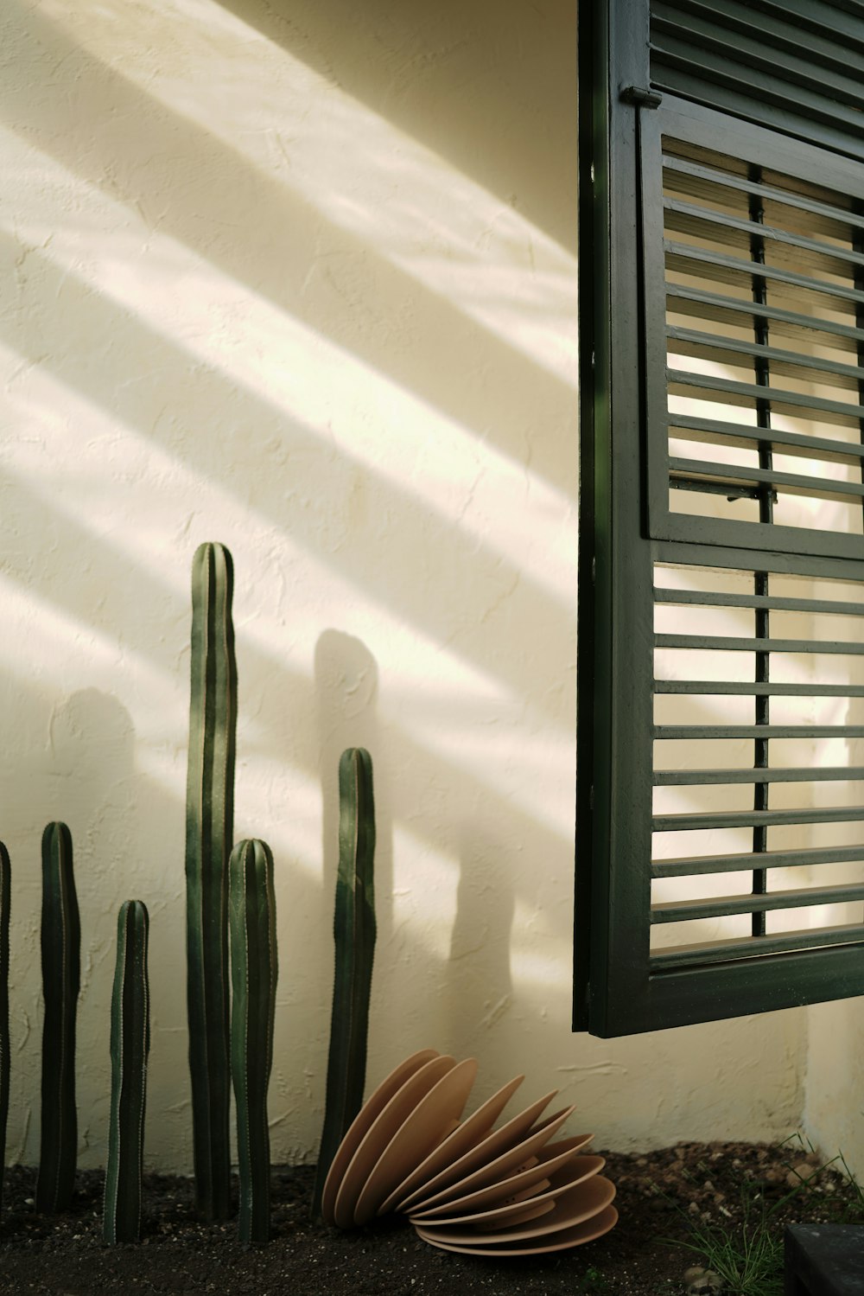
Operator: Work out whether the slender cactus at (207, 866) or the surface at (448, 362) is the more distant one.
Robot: the surface at (448, 362)
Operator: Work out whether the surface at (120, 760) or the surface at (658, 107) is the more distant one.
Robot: the surface at (120, 760)
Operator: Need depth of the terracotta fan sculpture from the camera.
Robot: approx. 2.03 meters
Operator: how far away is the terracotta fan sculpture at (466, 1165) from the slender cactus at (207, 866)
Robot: approx. 0.65 meters
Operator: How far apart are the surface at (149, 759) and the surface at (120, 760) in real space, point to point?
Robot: approx. 0.05 meters
